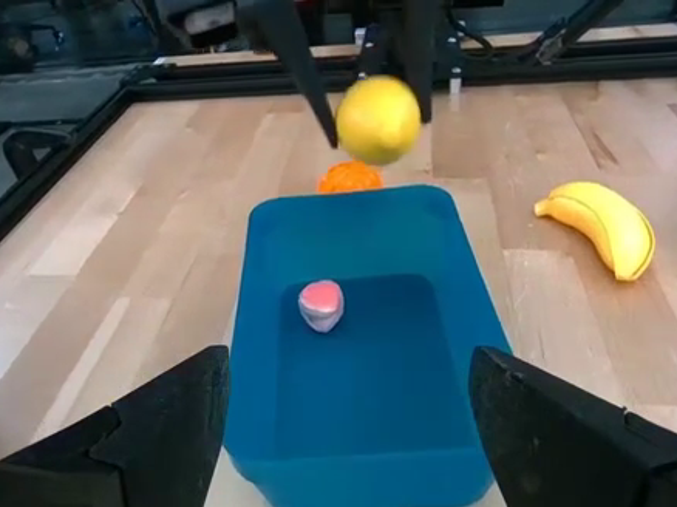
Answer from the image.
1. Which of the pink toy and the container near (353, 441) is the closer one to the gripper's fingertips?
The container.
2. To land on the pink toy, should the yellow lemon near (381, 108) move up or down on screen?
Down.
3. Based on the image, should the gripper go right or left to line up with the yellow lemon?
Right.
